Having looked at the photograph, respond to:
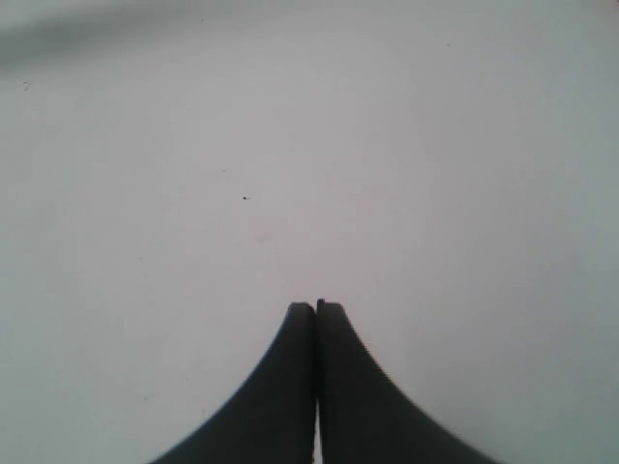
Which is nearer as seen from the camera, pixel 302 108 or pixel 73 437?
pixel 73 437

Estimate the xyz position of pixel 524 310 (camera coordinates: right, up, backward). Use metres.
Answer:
(0.093, -0.043, -0.206)

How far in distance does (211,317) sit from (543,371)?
145 millimetres

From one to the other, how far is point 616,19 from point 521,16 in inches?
2.57

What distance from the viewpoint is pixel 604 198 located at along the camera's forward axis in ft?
0.780

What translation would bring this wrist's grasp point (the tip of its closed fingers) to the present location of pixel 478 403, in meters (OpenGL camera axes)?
(0.063, -0.042, -0.064)

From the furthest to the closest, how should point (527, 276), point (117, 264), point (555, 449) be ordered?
point (117, 264) → point (527, 276) → point (555, 449)

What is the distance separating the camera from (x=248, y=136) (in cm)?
32.0

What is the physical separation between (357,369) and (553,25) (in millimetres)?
363

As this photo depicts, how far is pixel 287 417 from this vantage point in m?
0.070

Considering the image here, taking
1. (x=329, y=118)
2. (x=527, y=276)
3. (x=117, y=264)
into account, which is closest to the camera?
(x=527, y=276)

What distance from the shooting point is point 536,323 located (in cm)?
20.1

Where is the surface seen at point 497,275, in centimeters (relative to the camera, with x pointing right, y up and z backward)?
(8.7, -3.0, -21.9)

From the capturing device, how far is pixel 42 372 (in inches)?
8.87

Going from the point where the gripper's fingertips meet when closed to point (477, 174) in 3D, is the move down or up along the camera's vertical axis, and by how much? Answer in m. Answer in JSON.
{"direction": "up", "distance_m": 0.052}

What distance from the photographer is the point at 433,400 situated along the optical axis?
0.614 feet

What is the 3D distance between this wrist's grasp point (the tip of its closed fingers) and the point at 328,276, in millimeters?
115

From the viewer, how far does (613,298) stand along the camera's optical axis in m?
0.203

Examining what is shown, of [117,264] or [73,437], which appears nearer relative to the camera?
[73,437]

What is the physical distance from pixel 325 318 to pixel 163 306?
156 millimetres

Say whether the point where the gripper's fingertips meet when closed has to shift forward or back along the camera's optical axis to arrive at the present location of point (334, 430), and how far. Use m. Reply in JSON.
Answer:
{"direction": "back", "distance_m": 0.053}

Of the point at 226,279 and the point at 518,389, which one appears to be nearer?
the point at 518,389

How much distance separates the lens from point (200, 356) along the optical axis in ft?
0.713

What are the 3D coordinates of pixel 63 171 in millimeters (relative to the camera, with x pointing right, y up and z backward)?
(-164, 26, -323)

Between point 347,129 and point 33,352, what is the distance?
214 millimetres

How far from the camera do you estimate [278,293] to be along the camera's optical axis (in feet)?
0.764

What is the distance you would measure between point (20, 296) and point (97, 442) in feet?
0.332
